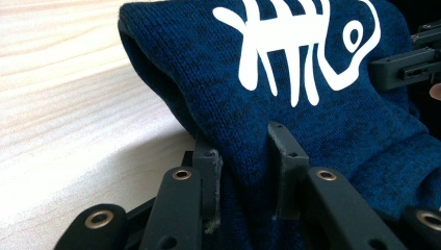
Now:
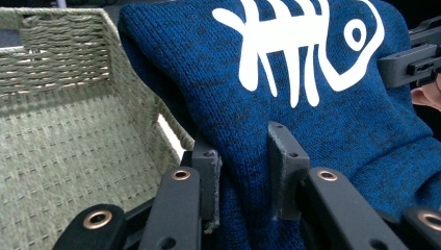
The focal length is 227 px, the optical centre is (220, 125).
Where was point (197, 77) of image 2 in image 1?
moved
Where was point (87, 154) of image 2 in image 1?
out of view
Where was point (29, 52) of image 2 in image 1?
out of view
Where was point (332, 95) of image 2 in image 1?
moved
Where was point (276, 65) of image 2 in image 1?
moved
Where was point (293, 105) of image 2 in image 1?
moved
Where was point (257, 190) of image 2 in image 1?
moved
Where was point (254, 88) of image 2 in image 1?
moved
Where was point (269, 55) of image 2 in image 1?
moved
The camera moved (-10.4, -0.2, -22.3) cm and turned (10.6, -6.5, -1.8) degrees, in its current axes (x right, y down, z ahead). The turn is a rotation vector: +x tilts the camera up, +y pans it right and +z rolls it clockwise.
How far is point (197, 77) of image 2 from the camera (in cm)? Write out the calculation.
Match in image 1: it moved, so can't triangulate
Depth ≈ 7.8 cm
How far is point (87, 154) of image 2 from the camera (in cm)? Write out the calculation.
Match in image 1: out of view, so can't triangulate
Depth ≈ 27.6 cm
